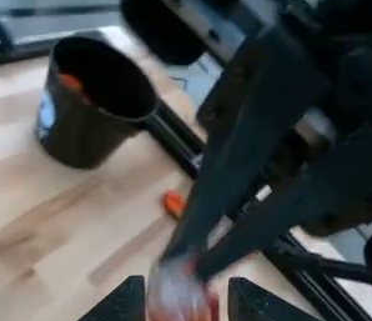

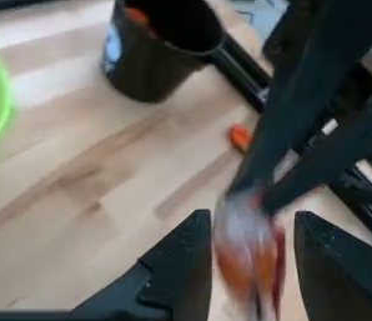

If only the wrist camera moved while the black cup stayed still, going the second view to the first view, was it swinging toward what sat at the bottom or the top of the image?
the top

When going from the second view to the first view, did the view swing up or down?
up

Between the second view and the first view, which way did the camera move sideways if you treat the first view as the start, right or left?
left

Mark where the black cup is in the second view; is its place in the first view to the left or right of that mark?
left

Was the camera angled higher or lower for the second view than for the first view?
lower

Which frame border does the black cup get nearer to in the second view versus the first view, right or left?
right

